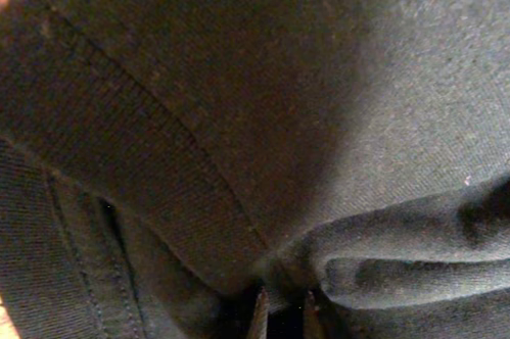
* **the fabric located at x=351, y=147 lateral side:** right
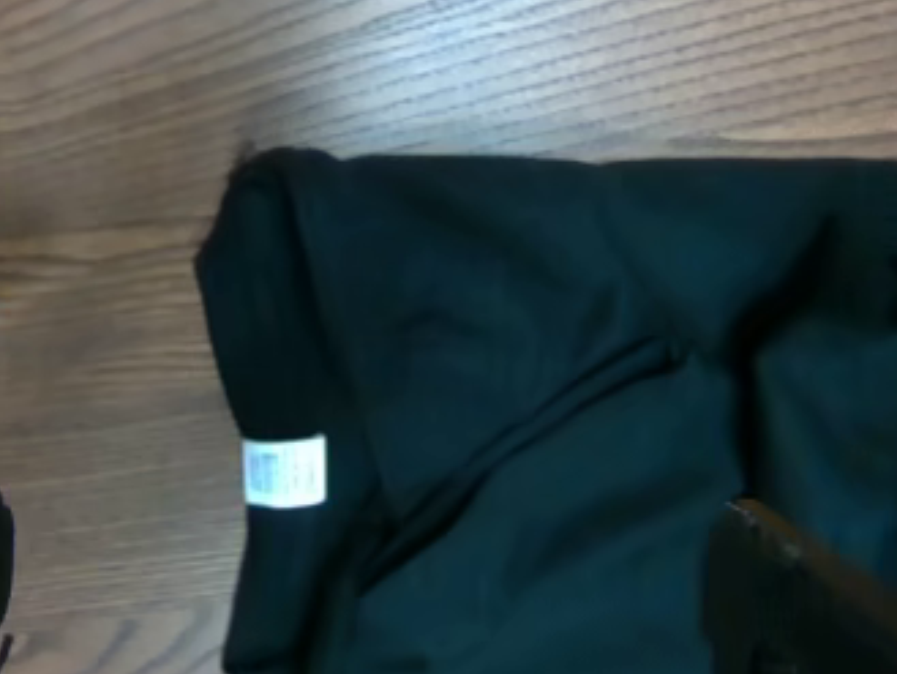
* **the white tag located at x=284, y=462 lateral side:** left
